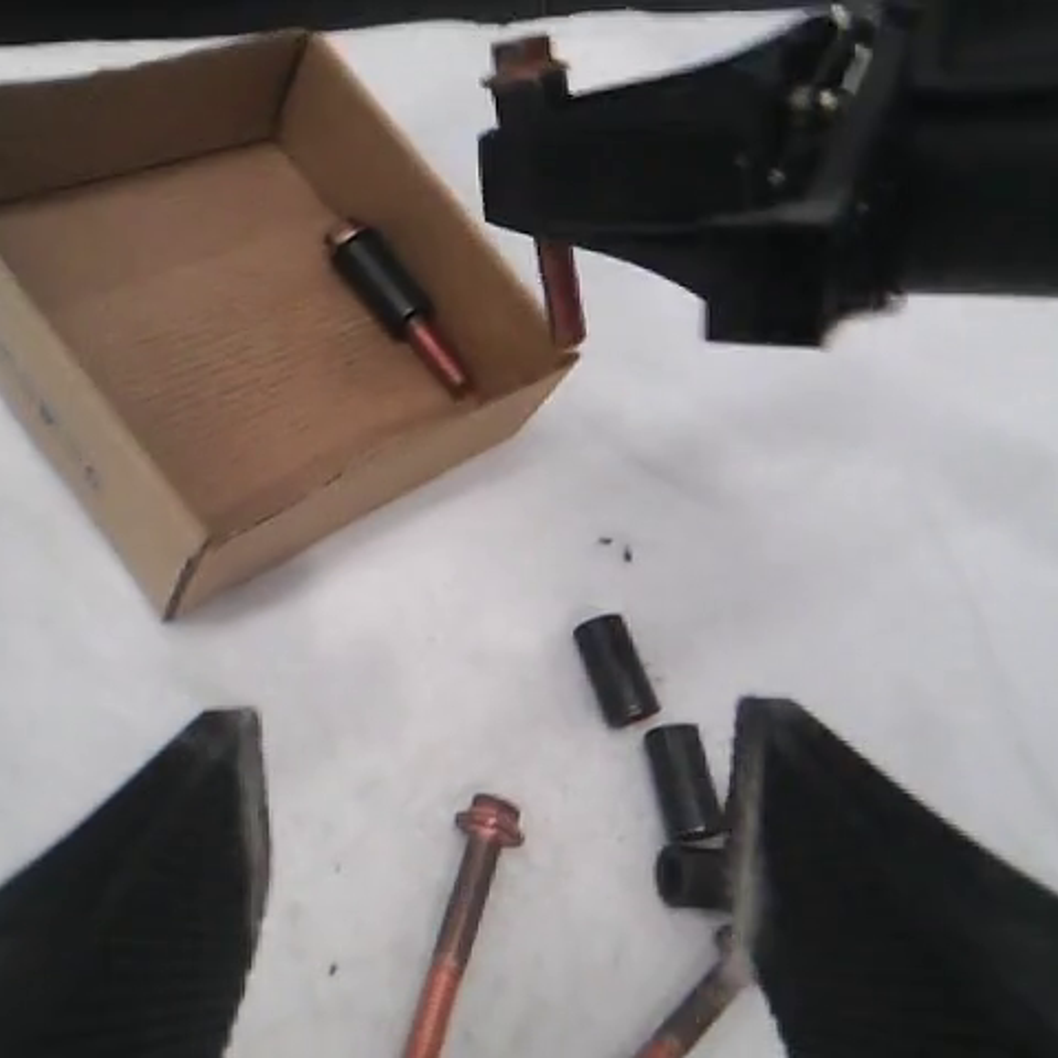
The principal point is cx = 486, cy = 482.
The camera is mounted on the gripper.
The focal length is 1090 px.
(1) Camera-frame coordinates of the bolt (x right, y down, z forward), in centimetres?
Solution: [-0.7, 11.9, 29.0]
